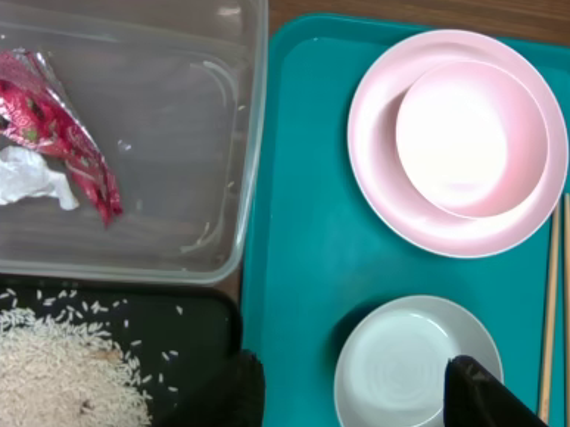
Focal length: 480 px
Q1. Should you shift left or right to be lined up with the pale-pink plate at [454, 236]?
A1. Right, that's it.

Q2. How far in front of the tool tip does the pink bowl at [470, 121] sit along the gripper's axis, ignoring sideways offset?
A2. The pink bowl at [470, 121]: 31.7 centimeters.

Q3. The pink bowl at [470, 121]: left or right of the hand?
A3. right

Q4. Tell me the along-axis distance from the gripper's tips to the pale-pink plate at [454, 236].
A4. Around 25.8 centimeters forward.

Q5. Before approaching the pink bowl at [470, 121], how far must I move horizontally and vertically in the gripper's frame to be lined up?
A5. In the gripper's frame, pointing the fingers straight at the pink bowl at [470, 121] calls for a shift of 9.5 centimeters right and 4.0 centimeters down.

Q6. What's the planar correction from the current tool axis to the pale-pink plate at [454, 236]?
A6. Move the gripper 7.7 centimeters right and 11.5 centimeters down.

